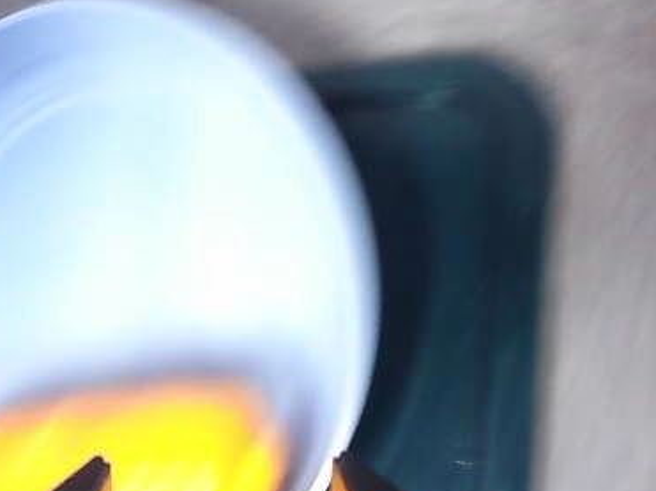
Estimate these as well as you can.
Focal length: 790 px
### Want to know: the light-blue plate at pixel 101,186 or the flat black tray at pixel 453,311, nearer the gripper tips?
The flat black tray

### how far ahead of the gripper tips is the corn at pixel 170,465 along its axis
2.8 inches

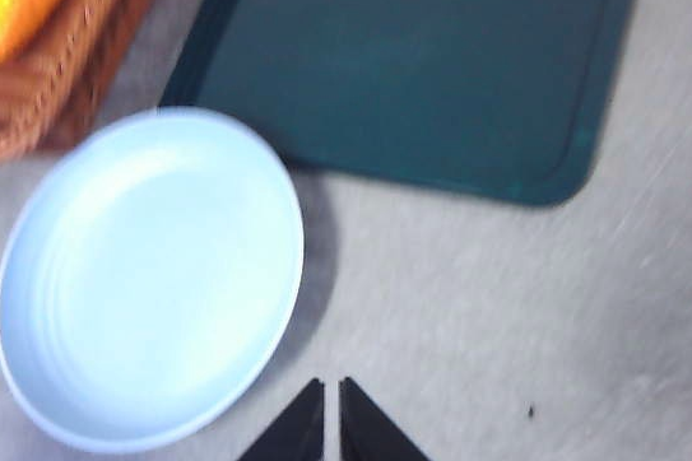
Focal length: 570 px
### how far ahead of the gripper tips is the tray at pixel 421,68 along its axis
9.6 inches

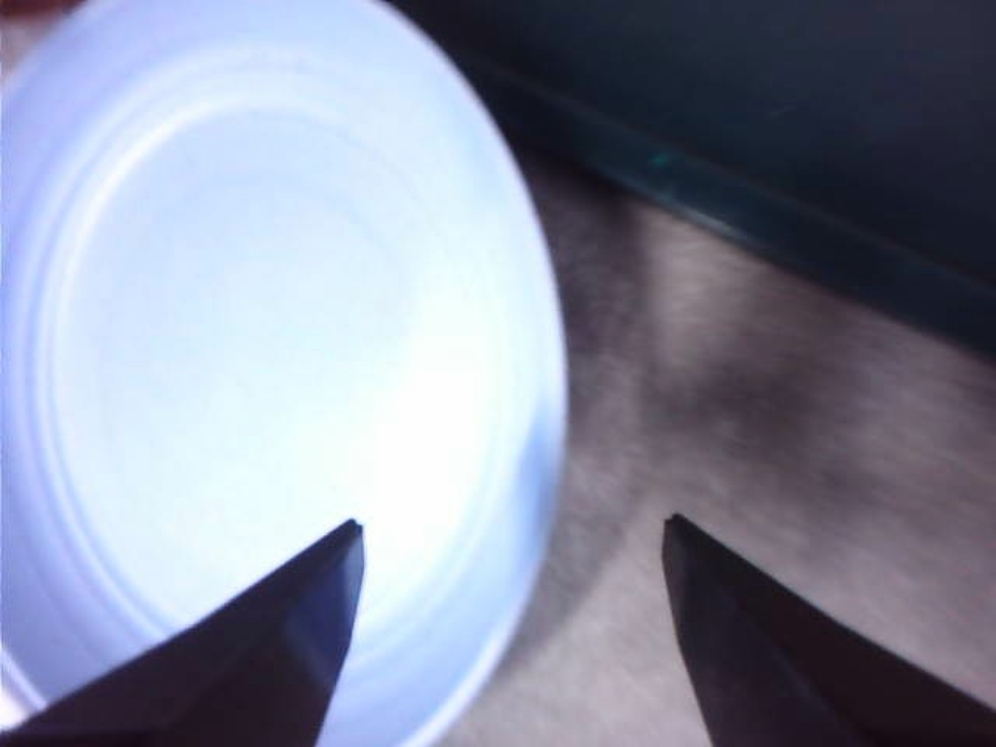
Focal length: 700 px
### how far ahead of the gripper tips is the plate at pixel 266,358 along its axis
3.0 inches

